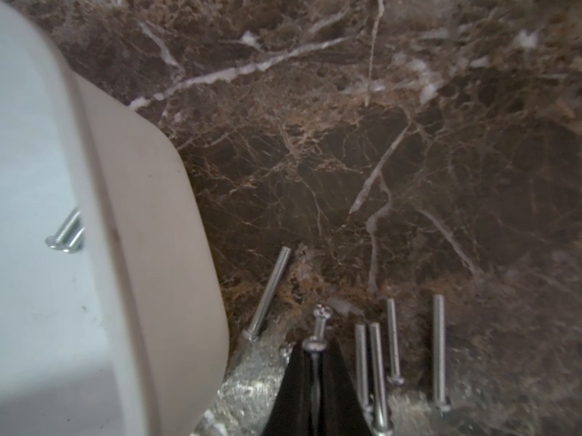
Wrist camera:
Looking at this photo, what's the depth of the spot at column 459, row 189?
A: 20.1 cm B: 10.1 cm C: 80.2 cm D: 40.2 cm
B
Camera-to-spot at column 230, row 353 range?
A: 3.2 cm B: 6.3 cm C: 12.4 cm
C
Please report the distance between the lens and the spot at column 361, row 175.
A: 51.5 cm B: 23.9 cm C: 11.1 cm
C
Compute the norm of the vector from the spot at column 177, row 92 to the spot at column 230, row 353.
A: 12.8 cm B: 25.6 cm C: 51.3 cm
A
